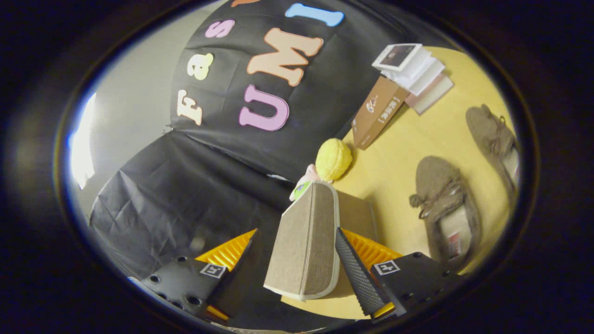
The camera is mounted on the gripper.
Out of point x=389, y=220 and the brown cardboard carton near x=378, y=114, which is closer in?
Answer:
Point x=389, y=220.
Out of the storage box near x=357, y=215 and point x=278, y=195, which is closer in?
Answer:
The storage box near x=357, y=215.
Find the distance between the smooth yellow tabletop near x=408, y=153 and the camera.
Answer:
30.6 cm.
Which one is deeper in the image, point x=308, y=166 or point x=315, y=147?
Answer:
Point x=315, y=147.
